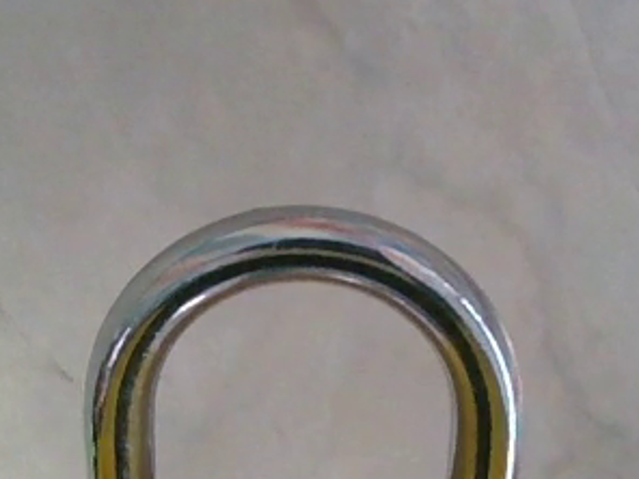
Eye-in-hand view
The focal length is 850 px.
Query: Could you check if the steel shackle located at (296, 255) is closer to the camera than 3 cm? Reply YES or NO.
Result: NO.
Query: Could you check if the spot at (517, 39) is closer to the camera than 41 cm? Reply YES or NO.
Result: YES.
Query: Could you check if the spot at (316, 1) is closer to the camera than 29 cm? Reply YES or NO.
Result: YES.
